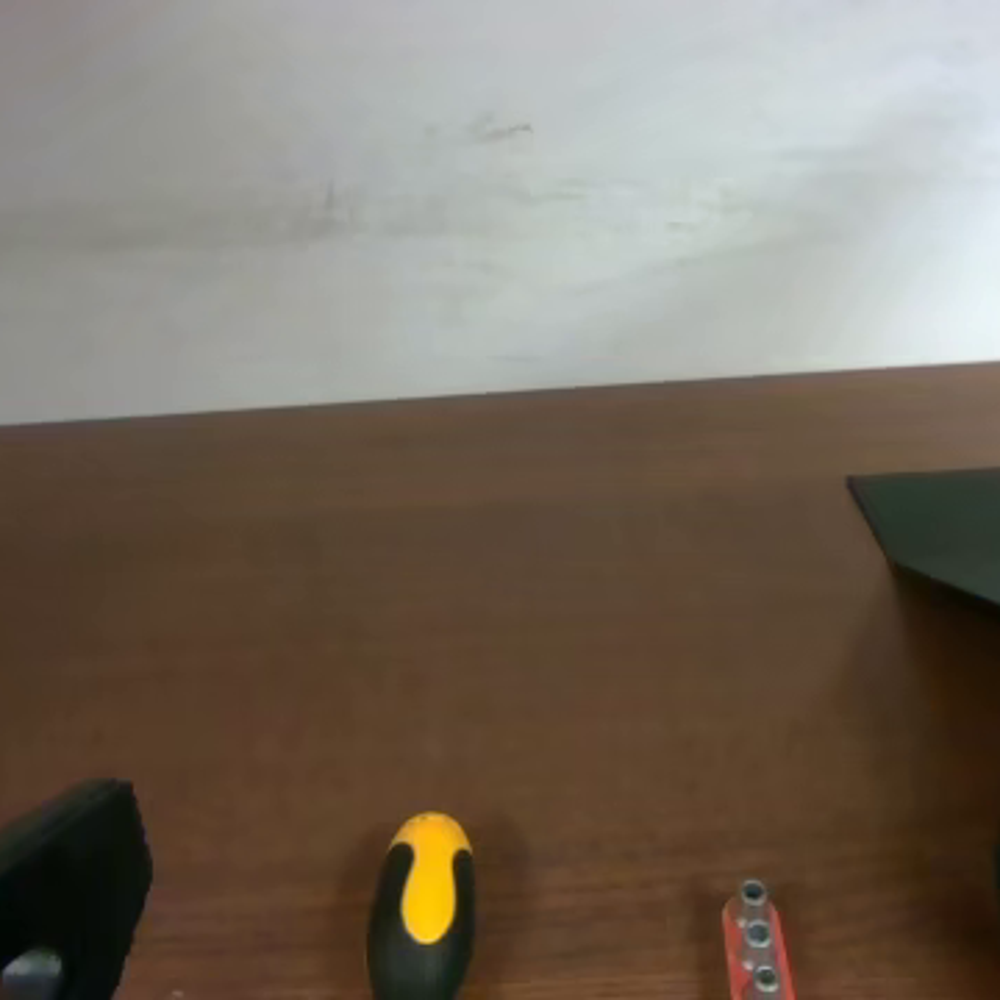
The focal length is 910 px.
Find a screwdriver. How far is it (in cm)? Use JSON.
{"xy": [423, 906], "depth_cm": 24.6}
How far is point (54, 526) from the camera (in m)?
0.49
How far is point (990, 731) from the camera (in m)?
0.33
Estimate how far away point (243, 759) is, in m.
0.34
